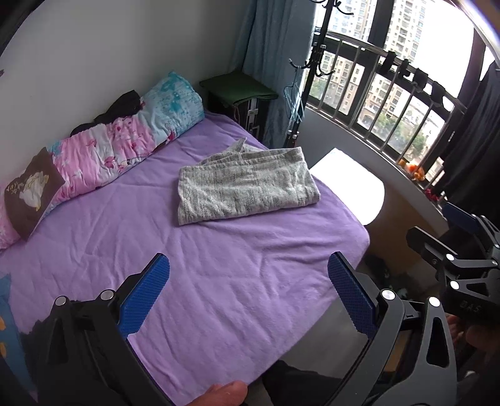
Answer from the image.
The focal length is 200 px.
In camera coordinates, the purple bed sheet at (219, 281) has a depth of 23 inches.
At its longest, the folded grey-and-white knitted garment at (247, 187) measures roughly 22 inches.
